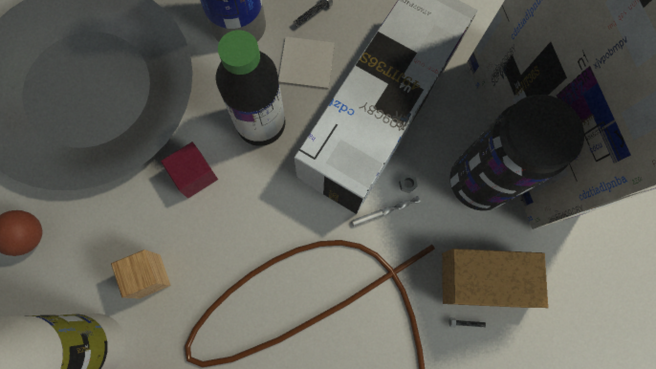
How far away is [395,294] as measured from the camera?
465mm

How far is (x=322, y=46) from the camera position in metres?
0.525

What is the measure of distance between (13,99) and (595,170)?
54.6 cm

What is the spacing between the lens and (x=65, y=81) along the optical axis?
1.665ft

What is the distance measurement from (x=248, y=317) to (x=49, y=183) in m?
0.231

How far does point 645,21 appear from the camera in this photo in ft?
0.926

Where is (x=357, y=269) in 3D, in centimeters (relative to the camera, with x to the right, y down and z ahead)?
(2.8, 8.2, 47.0)

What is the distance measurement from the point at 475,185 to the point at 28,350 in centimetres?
36.0

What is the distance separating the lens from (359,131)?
0.426 m

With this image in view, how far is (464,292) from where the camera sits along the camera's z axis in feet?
1.400

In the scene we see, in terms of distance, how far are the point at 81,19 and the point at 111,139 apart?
0.464ft

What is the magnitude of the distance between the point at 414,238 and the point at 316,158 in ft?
0.447

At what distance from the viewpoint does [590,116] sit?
351mm

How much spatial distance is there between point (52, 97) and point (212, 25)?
0.184 meters

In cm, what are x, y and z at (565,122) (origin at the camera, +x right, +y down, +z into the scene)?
(17.2, -4.5, 35.2)

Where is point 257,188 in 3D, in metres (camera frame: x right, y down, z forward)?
(-0.071, 0.004, 0.488)

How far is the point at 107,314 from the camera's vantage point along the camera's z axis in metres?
0.455

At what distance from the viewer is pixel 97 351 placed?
39.0cm
